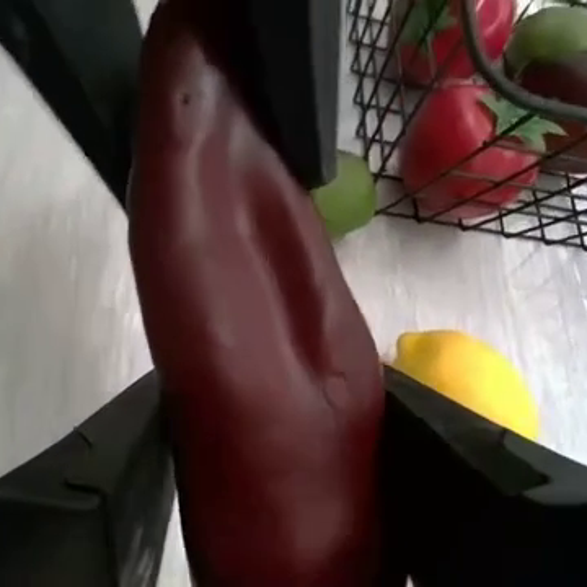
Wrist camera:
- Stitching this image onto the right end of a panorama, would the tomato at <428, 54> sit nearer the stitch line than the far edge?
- no
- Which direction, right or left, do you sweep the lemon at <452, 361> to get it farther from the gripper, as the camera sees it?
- right
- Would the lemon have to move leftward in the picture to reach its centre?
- yes
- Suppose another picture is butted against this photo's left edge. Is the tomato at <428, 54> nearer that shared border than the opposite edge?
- no
